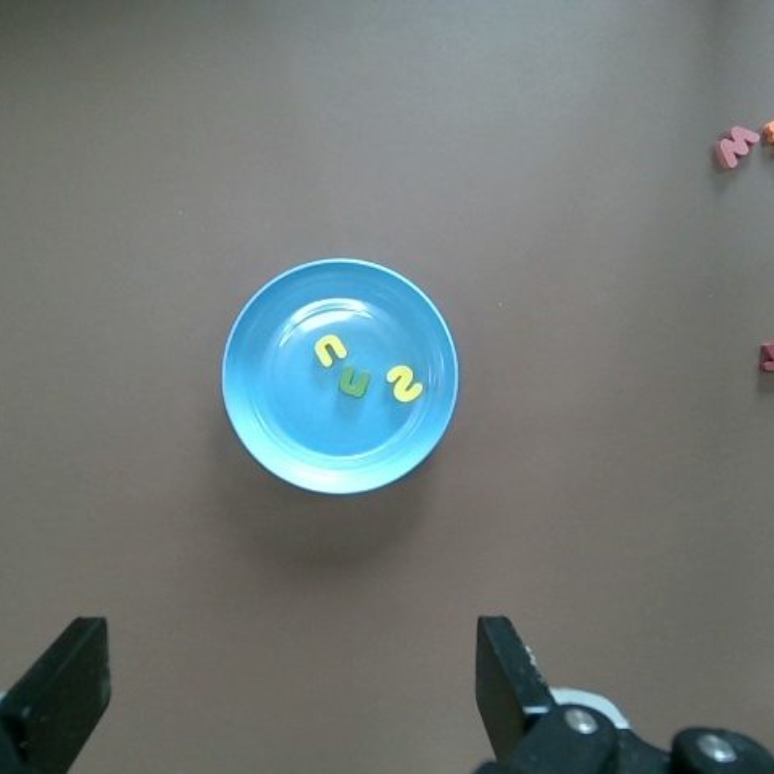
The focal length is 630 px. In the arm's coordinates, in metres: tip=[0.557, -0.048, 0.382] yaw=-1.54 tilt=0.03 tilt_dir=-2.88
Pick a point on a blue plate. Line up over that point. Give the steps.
Blue plate: at (341, 411)
Where the gripper would land: (319, 413)
Offset right in the image ~ 0.019 m
Offset up in the image ~ 0.000 m
Image right, in the arm's axes = (cos(yaw), sin(yaw)) = (cos(-1.54), sin(-1.54)) = (0.031, -1.000)
Image up, in the arm's axes = (-sin(yaw), cos(yaw)) = (1.000, 0.031)
Move = offset right * image right + offset up * image up = 0.019 * (0.031, -1.000) + 0.000 * (1.000, 0.031) = (0.001, -0.019) m
Goal = tip + move = (0.557, -0.048) + (0.001, -0.019) = (0.558, -0.067) m
Distance to move = sqrt(0.001**2 + (-0.019)**2) = 0.019 m
Lined up already (within 0.02 m)? 0.019 < 0.02, so yes
